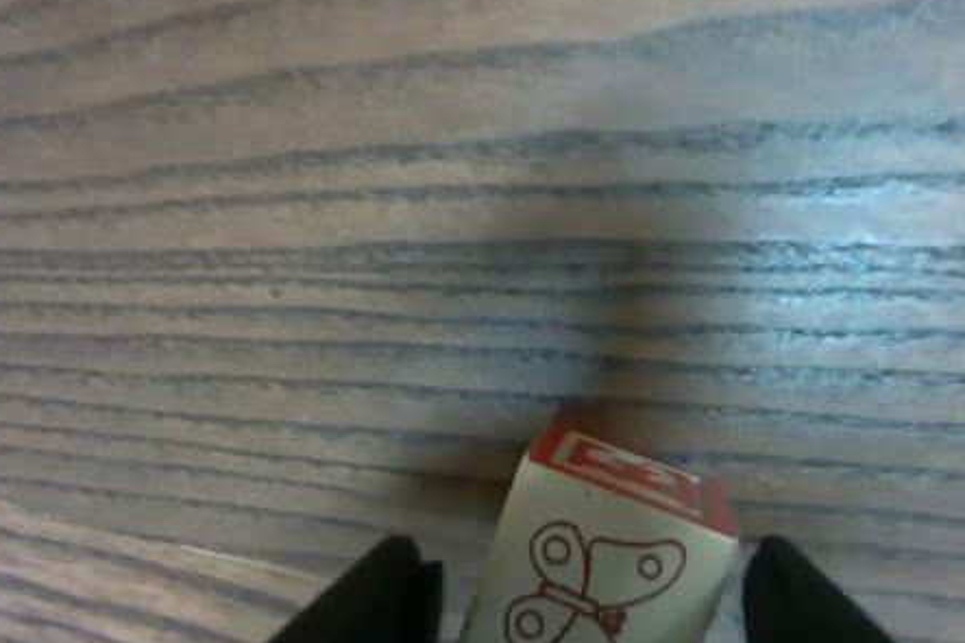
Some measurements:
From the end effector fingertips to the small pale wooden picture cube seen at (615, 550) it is 0.011 metres.
